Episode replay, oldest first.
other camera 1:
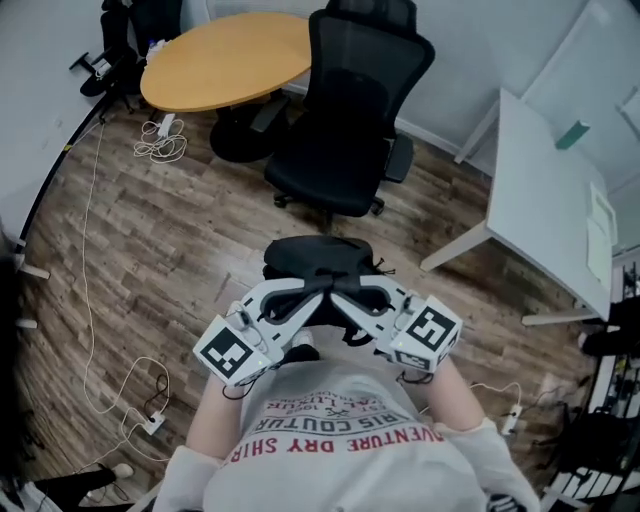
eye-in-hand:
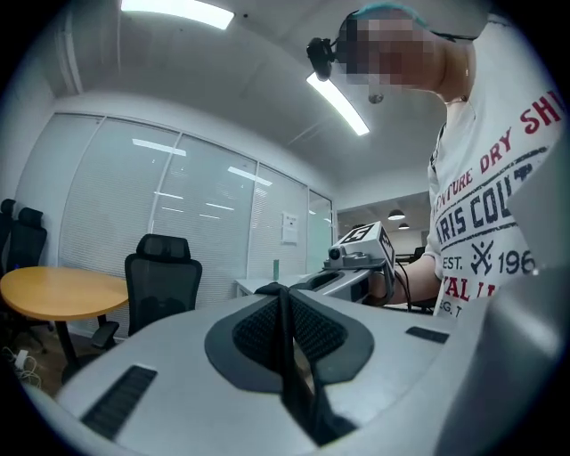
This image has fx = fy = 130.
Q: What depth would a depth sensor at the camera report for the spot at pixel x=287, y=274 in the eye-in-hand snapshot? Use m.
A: 1.85 m
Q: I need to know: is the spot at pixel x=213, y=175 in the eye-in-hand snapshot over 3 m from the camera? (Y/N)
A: N
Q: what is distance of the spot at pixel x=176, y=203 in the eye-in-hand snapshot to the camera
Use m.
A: 1.11 m
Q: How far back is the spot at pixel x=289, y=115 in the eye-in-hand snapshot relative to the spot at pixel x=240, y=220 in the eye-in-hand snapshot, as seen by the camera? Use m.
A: 0.32 m
